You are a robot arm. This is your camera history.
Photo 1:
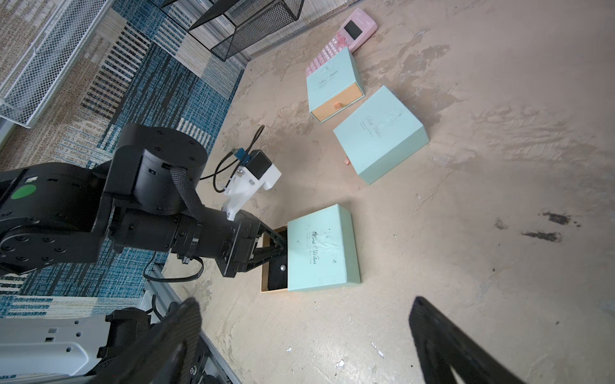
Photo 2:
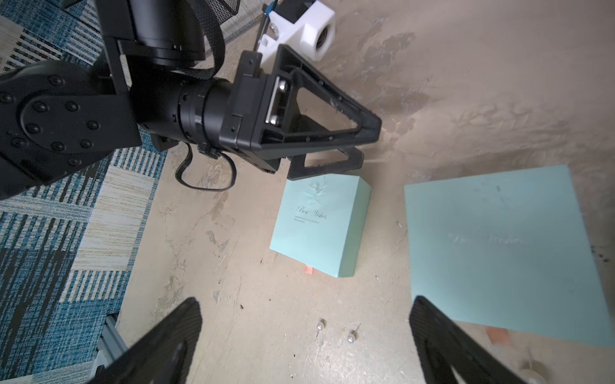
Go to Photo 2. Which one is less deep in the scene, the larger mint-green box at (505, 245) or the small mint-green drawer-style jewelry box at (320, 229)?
The larger mint-green box is nearer the lens.
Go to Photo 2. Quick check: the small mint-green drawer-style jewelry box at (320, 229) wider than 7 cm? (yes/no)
yes
